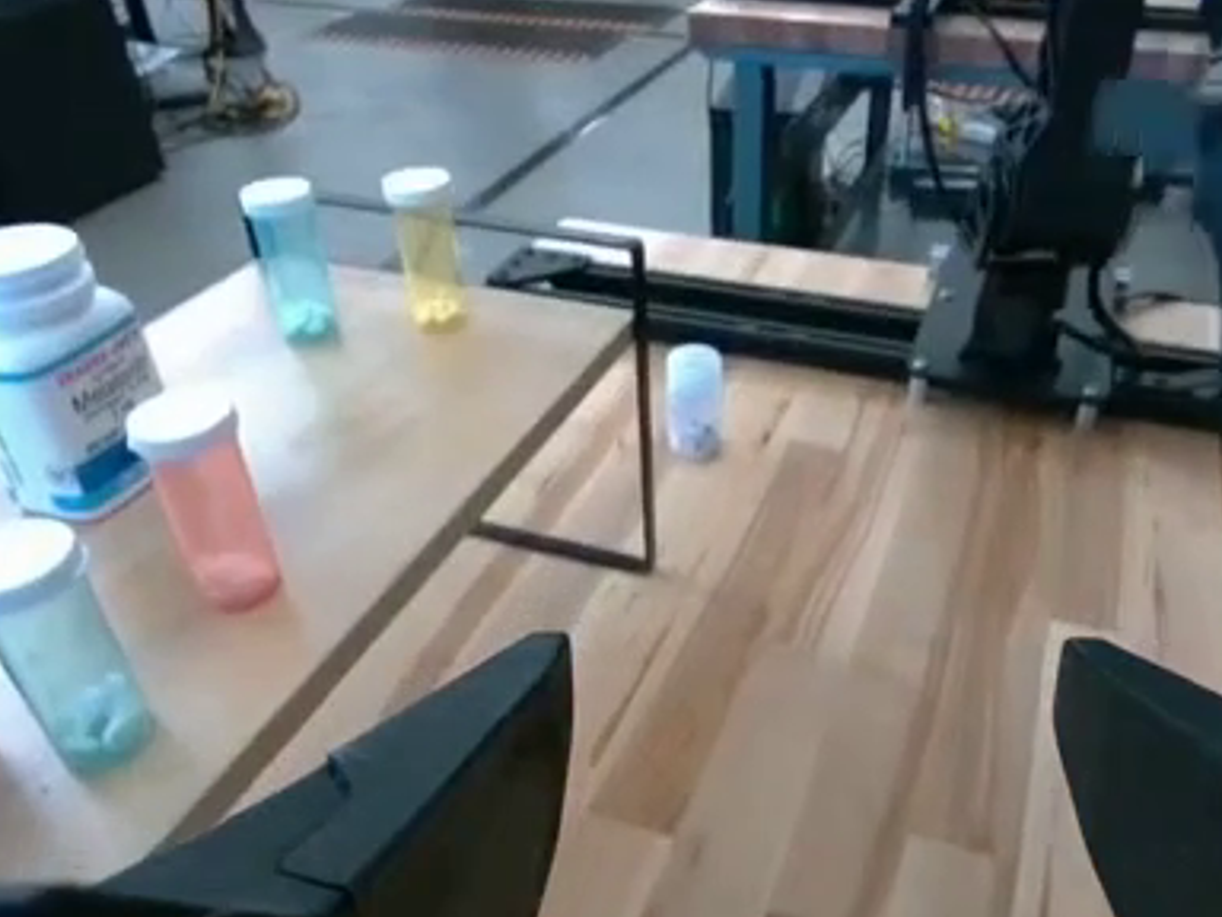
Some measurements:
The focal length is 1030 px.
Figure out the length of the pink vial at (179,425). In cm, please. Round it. ~6 centimetres.
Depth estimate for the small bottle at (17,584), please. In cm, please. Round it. ~22 centimetres.
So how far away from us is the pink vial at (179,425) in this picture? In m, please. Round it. ~0.27 metres.
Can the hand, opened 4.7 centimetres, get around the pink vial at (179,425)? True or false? True.
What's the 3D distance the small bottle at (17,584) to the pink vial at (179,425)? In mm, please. ~62 millimetres.
